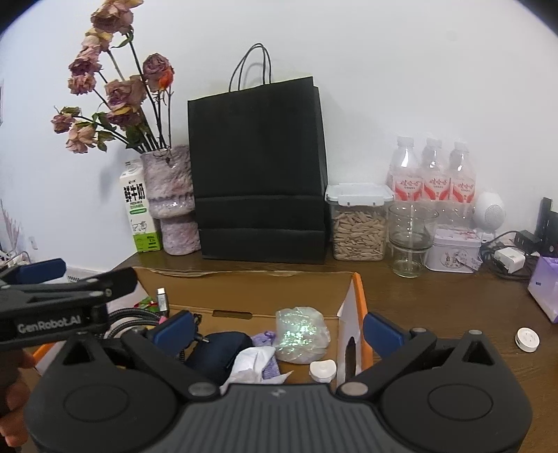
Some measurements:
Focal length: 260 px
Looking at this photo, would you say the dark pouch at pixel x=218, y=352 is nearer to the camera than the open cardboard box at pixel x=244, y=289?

yes

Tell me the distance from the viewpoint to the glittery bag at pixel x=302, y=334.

238 millimetres

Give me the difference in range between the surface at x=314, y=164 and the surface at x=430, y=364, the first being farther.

329 millimetres

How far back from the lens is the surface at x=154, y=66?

326 millimetres

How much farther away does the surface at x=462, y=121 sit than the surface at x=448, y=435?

354 millimetres

